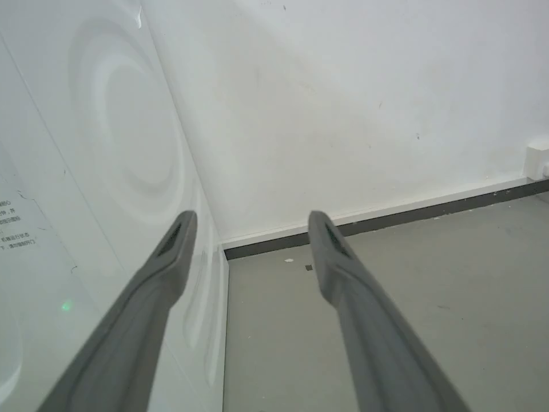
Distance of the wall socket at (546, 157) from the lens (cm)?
76.4 centimetres
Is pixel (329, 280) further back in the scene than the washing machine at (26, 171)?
no
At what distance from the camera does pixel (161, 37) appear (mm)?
570 millimetres
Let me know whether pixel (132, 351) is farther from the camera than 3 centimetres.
yes
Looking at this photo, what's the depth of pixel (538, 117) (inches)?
29.9 inches
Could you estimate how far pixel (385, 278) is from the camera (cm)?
69.6 centimetres
